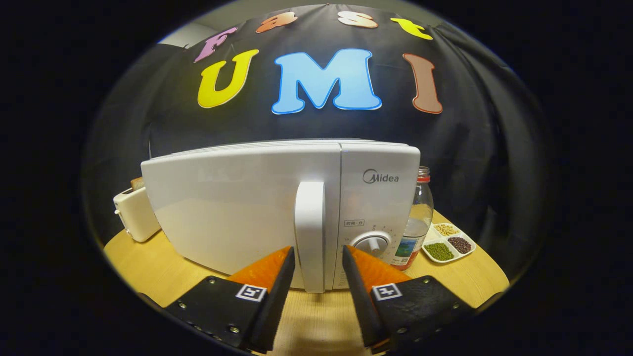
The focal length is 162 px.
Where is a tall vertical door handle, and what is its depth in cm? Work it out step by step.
Location: (310, 232)
Opposite edges: (294, 236), (323, 236)
Size in pixels = 323 - 294 = 29 px
Real size ~ 2.0 cm
Depth = focal length * real size / size in pixels = 162 * 2.0 / 29 = 11.2 cm
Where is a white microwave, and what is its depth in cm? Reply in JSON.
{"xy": [277, 208], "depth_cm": 13.0}
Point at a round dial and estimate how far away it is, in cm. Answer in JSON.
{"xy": [372, 243], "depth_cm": 14.0}
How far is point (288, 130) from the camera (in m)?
0.486
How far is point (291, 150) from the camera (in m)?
0.114
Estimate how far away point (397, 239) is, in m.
0.148
